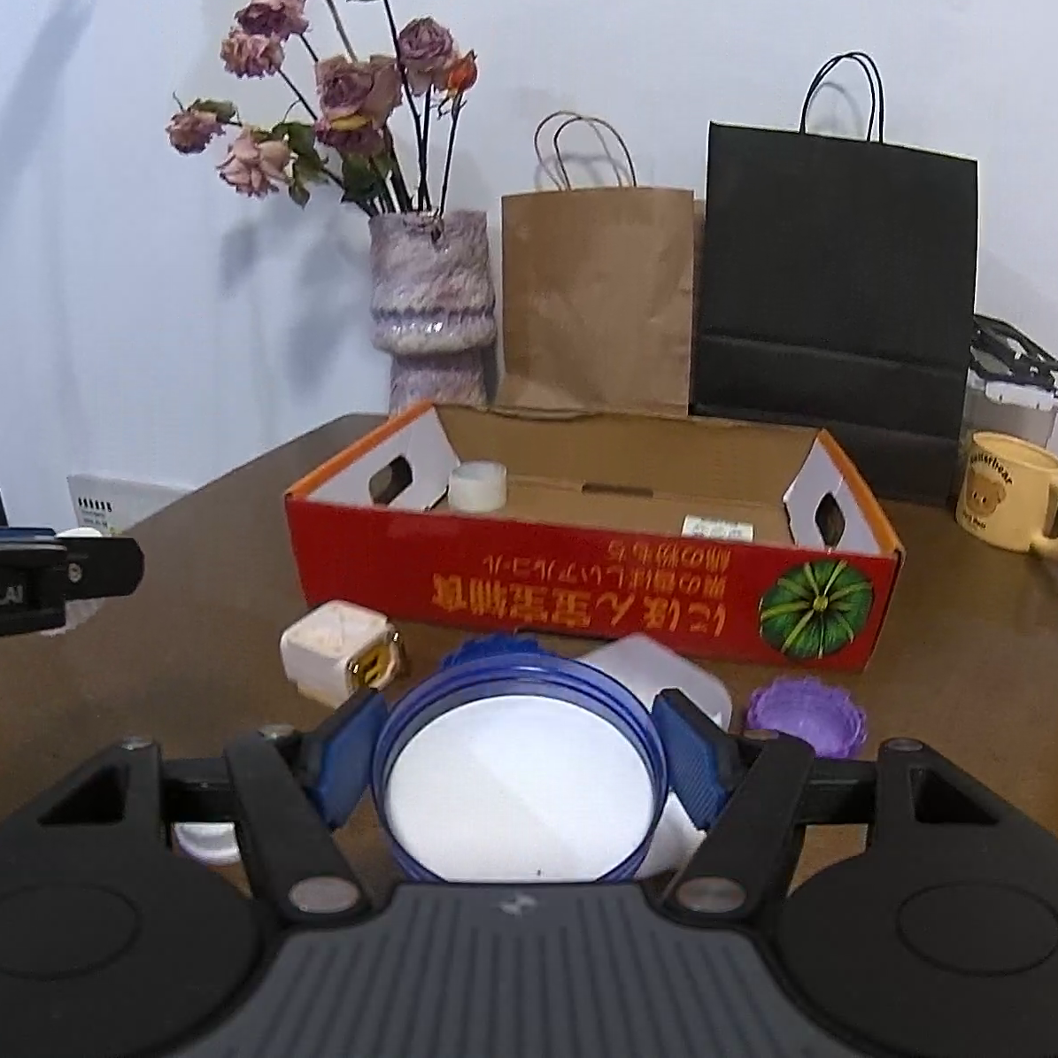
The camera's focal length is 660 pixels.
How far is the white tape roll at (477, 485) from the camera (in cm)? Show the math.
Real span ≈ 4.5 cm
Edges: (448, 487), (506, 487)
Span in the image = 506 − 448 = 58 px
Distance = focal length × real span / span in the image = 660 × 4.5 / 58 = 51.2 cm
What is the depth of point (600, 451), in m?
0.535
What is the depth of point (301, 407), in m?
0.875
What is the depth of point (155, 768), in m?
0.077
